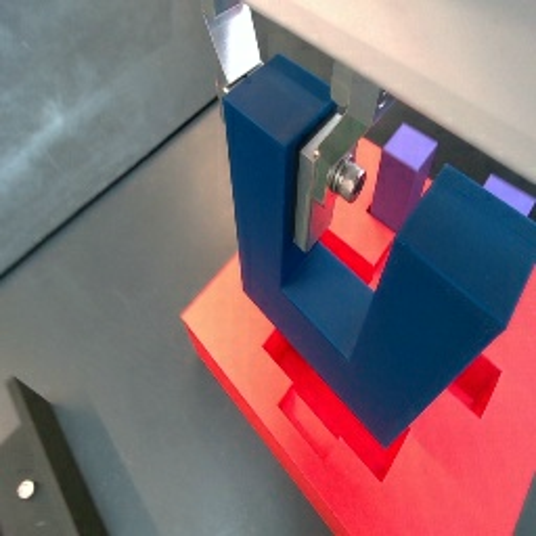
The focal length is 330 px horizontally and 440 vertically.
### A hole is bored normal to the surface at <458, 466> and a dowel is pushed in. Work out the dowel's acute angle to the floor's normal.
3 degrees.

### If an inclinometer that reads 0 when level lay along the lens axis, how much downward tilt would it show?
54 degrees.

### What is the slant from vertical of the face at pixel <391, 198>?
0 degrees.

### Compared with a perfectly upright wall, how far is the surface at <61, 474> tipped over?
1 degree.

